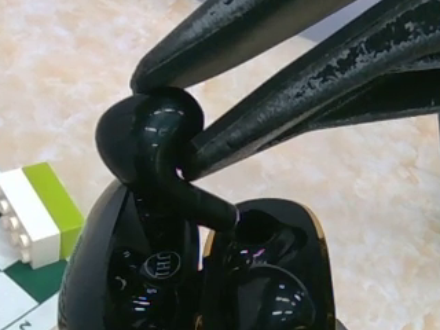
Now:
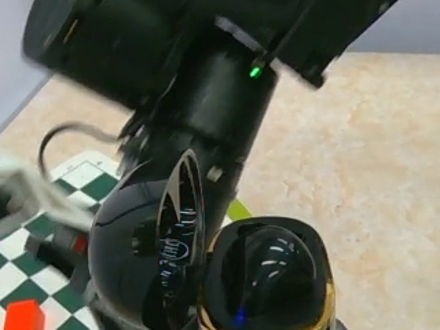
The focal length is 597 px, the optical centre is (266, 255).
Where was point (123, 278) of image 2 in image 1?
moved
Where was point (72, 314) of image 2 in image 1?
out of view
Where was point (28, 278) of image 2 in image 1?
out of view
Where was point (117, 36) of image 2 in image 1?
moved
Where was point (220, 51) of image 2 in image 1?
moved
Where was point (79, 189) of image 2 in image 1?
out of view
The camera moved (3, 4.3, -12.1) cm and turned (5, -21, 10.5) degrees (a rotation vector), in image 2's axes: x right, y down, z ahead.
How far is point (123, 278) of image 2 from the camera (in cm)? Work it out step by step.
Match in image 1: it moved, so can't triangulate
Estimated depth ≈ 9.2 cm
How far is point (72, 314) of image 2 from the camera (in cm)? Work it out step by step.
Match in image 1: out of view, so can't triangulate
Estimated depth ≈ 54.2 cm
